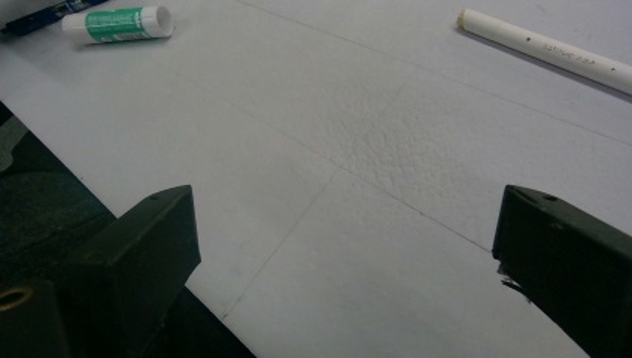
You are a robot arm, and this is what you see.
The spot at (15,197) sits 23 centimeters from the camera.
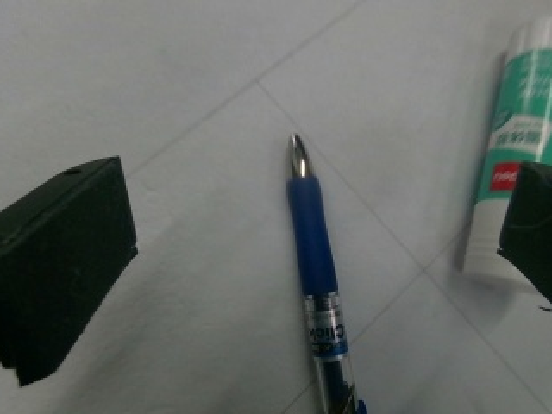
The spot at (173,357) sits 12 centimeters from the camera.
